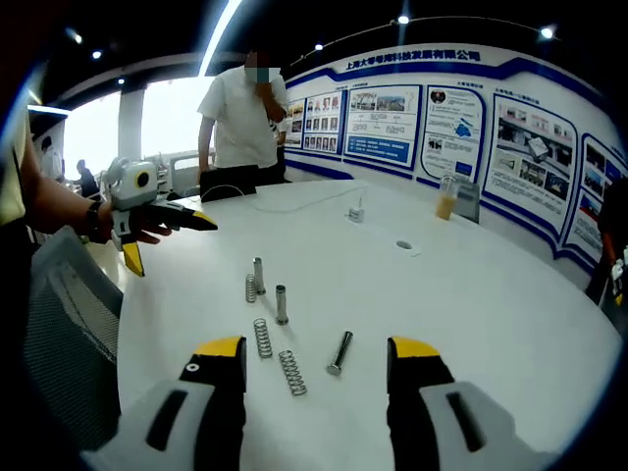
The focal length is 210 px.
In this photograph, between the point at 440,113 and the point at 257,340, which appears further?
the point at 440,113

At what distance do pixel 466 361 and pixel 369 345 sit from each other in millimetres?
145

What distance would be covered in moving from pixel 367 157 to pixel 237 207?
96.35 inches

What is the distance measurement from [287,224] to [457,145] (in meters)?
2.04

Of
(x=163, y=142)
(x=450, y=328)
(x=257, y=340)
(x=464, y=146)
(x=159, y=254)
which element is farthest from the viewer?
(x=163, y=142)

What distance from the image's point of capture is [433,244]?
500mm

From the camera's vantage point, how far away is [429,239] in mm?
531

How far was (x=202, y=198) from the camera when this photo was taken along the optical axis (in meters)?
0.68

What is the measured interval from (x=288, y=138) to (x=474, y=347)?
479.8 centimetres

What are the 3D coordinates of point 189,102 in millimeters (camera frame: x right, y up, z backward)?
(-2734, 2994, -3032)

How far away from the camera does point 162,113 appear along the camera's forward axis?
2.76 meters

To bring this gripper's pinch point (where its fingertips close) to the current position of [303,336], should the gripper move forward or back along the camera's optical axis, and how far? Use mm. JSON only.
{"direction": "forward", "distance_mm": 111}

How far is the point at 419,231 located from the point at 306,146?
370.6 cm

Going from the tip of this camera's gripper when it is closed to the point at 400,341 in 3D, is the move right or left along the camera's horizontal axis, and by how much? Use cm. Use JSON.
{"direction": "right", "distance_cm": 4.0}

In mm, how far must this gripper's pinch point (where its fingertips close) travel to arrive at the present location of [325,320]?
143

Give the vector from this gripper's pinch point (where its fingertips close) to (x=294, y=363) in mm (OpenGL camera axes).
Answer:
(-29, -72, -74)

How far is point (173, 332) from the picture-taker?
204mm

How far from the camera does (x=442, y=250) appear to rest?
1.563 feet

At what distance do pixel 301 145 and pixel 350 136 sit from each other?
1427 mm

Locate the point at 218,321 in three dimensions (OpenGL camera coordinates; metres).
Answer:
(-0.132, -0.105, -0.238)

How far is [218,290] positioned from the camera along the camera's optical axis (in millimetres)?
290

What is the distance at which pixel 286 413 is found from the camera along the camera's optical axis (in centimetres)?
14.5

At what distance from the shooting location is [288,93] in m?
3.82

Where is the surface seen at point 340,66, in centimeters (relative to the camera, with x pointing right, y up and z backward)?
(36.4, 287.2, -245.0)

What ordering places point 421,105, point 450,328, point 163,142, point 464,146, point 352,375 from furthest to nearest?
1. point 163,142
2. point 421,105
3. point 464,146
4. point 450,328
5. point 352,375

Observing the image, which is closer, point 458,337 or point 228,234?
point 458,337

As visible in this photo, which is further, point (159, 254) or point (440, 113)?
point (440, 113)
